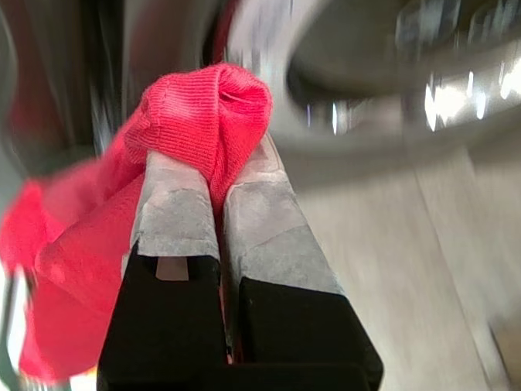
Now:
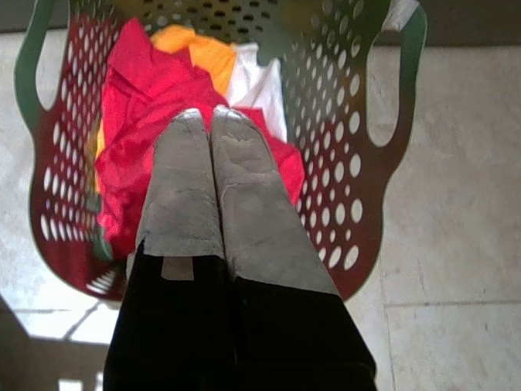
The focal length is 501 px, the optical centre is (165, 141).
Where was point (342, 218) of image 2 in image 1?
hidden
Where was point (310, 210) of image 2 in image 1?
hidden
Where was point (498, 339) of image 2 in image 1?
out of view
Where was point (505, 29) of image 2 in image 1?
[369, 173]
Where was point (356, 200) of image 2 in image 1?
hidden
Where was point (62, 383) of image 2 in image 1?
out of view
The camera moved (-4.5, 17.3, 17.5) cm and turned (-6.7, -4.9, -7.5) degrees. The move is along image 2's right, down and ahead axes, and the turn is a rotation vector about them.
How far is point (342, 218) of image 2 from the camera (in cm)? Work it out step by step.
In image 1: hidden, so can't triangulate
Depth by eye ~ 45.6 cm
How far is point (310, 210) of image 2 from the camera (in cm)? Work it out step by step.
In image 1: hidden, so can't triangulate
Depth by eye ~ 53.3 cm
